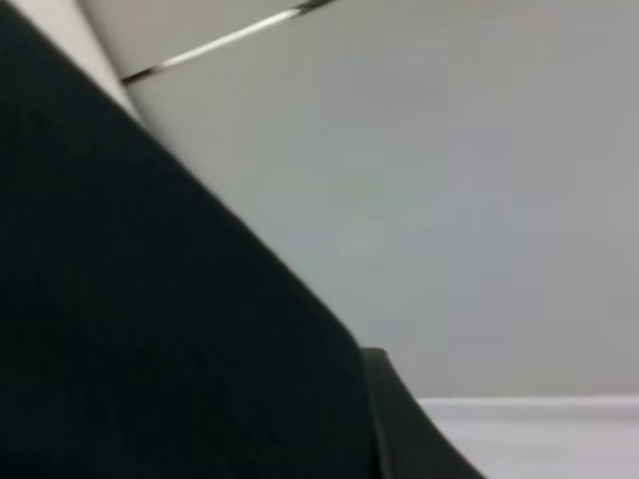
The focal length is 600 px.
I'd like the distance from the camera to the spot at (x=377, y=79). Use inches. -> Close to 17.9 in.
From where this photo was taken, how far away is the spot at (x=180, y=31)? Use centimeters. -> Roughly 49.8 cm from the viewpoint.
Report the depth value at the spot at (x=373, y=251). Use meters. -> Approximately 0.548 m.
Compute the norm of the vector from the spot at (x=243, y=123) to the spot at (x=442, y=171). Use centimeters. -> Looks like 17.6 cm.
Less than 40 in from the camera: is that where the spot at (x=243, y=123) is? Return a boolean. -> True
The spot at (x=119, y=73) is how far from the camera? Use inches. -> That's 20.3 in.
